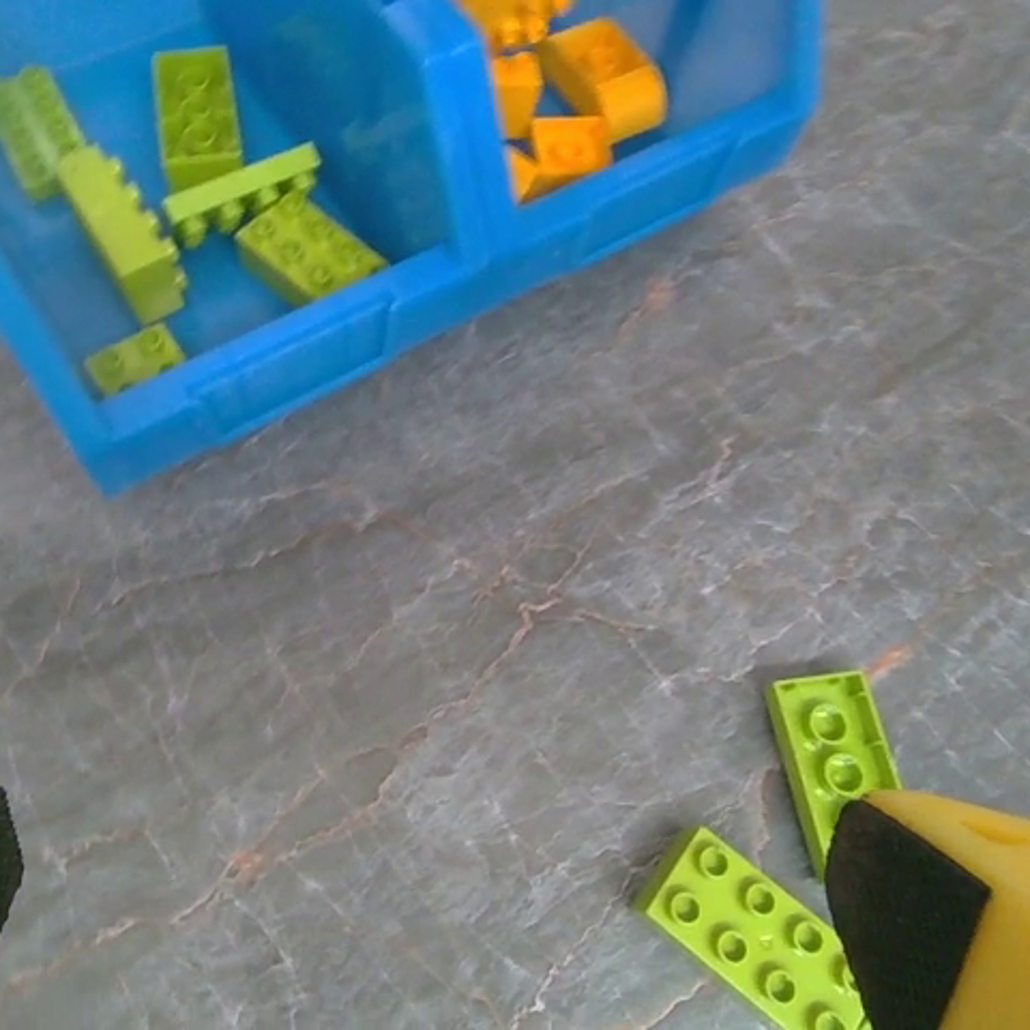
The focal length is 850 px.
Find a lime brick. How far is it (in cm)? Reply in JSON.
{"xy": [140, 256], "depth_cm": 30.8}
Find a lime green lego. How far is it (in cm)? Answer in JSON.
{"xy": [717, 906], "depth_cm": 24.6}
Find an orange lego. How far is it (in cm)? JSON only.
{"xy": [599, 69], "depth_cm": 37.0}
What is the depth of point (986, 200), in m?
0.38
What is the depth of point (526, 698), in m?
0.29
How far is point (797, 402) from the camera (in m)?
0.34
